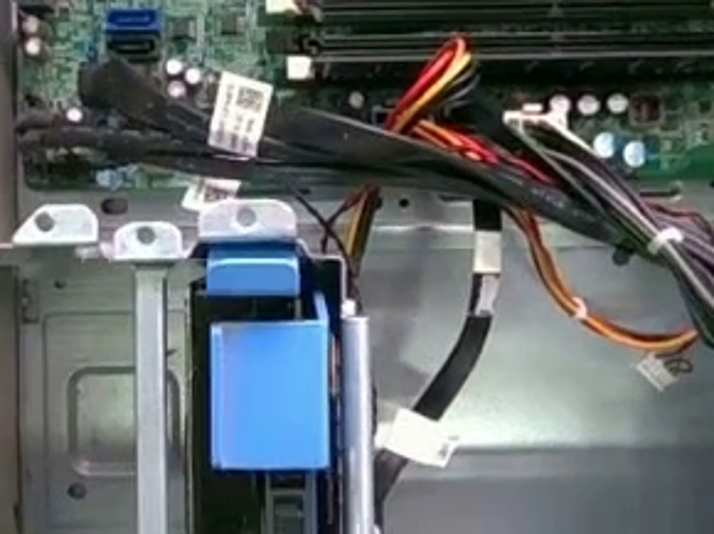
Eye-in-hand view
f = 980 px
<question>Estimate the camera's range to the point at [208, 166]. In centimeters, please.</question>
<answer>25.2 cm</answer>
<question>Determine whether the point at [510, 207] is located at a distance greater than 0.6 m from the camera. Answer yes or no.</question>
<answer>no</answer>
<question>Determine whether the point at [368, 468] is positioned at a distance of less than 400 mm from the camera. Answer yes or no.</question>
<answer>yes</answer>
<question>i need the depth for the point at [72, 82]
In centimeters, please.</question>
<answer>30.3 cm</answer>
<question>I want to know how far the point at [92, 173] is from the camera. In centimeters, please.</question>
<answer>30.4 cm</answer>
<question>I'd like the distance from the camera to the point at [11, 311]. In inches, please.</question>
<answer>12.1 in</answer>
